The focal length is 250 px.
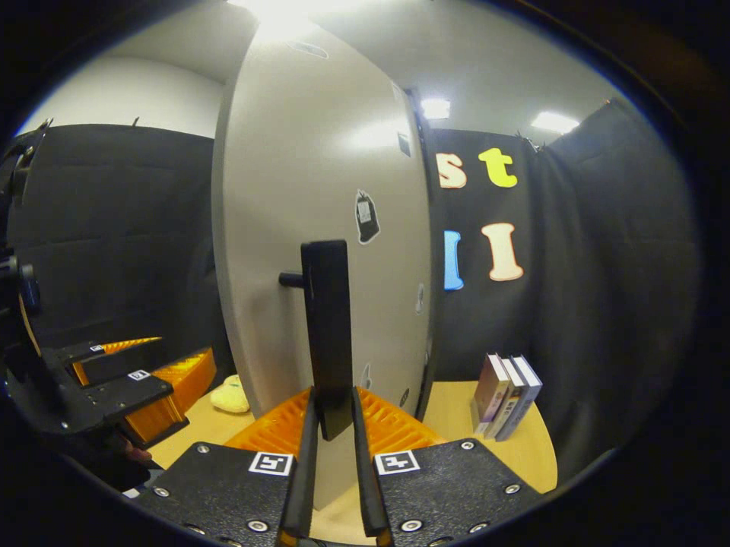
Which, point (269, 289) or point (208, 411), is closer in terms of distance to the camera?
point (269, 289)

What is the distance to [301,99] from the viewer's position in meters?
0.129

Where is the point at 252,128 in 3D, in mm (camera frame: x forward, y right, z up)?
(100, -58, 92)

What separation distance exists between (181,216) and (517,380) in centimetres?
125.4

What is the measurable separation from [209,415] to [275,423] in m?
0.707

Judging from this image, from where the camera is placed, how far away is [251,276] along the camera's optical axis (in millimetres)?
110

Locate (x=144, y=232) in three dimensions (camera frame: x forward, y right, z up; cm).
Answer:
(61.4, -81.3, 18.9)

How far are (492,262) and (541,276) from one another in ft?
0.889

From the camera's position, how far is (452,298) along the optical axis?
3.359 ft

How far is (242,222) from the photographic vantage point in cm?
10.3

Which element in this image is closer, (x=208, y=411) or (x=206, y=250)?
(x=208, y=411)

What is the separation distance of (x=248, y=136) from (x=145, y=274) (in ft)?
3.009

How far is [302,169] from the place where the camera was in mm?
137

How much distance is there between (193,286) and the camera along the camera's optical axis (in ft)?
2.636

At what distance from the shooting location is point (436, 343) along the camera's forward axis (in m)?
0.429

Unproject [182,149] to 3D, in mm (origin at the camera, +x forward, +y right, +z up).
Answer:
(698, -767, 639)

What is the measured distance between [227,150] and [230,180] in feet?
0.062

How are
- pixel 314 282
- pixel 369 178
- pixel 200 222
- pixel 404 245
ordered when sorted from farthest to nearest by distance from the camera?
1. pixel 200 222
2. pixel 404 245
3. pixel 369 178
4. pixel 314 282

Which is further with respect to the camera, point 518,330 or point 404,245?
point 518,330

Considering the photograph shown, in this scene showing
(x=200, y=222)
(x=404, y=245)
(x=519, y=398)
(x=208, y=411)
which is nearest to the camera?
(x=404, y=245)

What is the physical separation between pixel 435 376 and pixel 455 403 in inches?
12.81

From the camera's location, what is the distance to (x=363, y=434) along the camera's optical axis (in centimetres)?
8.2

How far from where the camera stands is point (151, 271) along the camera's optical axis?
64.8cm
